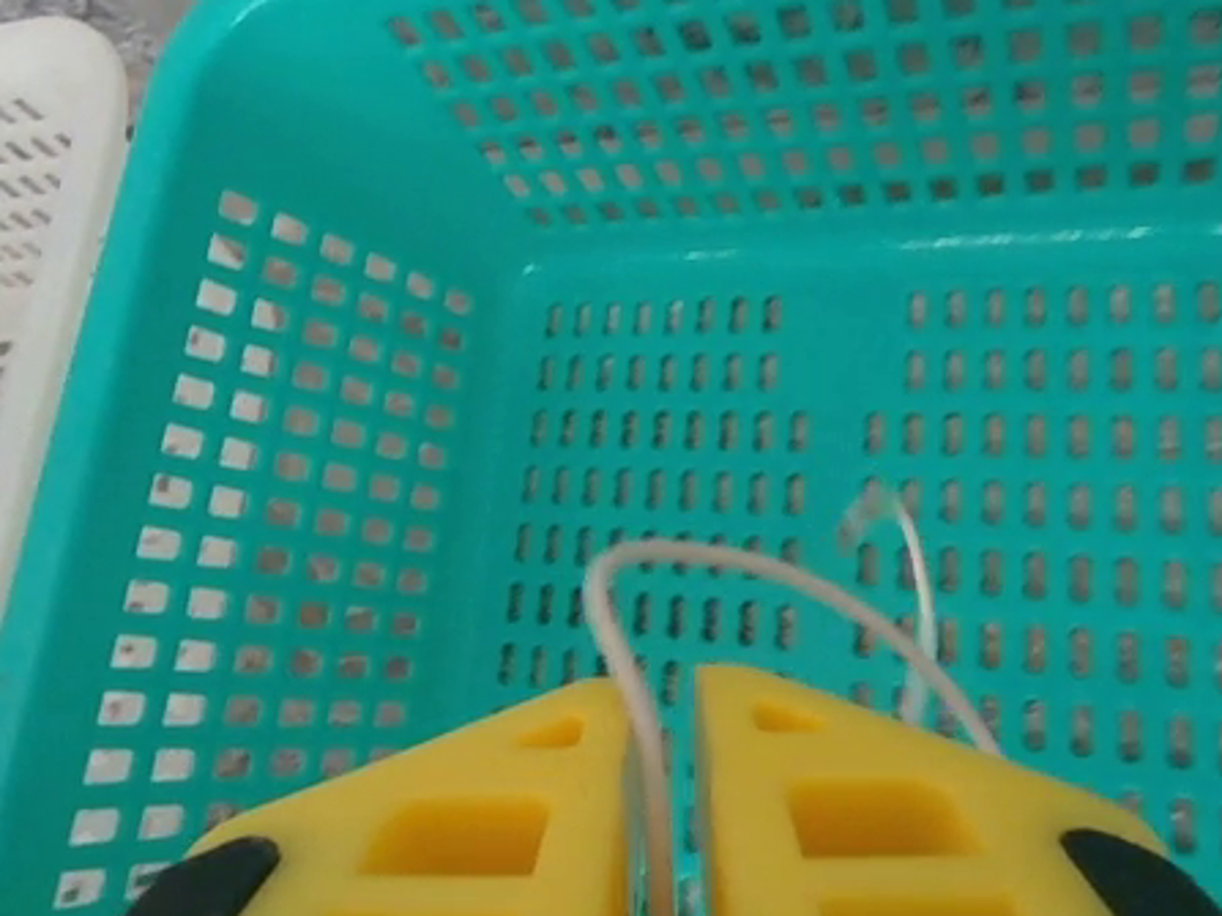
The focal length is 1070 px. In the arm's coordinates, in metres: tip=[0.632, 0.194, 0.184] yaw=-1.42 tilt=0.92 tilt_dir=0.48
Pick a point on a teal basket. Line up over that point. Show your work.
Teal basket: at (323, 17)
Spot straight below the gripper: (946, 752)
Gap right in the picture ≈ -0.099 m
Gap up in the picture ≈ 0.148 m
Picture right, in the arm's axes = (cos(yaw), sin(yaw)) = (cos(-1.42), sin(-1.42)) = (0.150, -0.989)
Picture up, in the arm's axes = (-sin(yaw), cos(yaw)) = (0.989, 0.150)
Move = gap right · picture right + gap up · picture up = -0.099 · (0.150, -0.989) + 0.148 · (0.989, 0.150) = (0.132, 0.120) m
New position = tip + move = (0.632, 0.194) + (0.132, 0.120) = (0.764, 0.314) m
Length of the move = √(0.132² + 0.120²) = 0.178 m
Lined up before the move (within 0.02 m)? 0.178 ≥ 0.02, so no
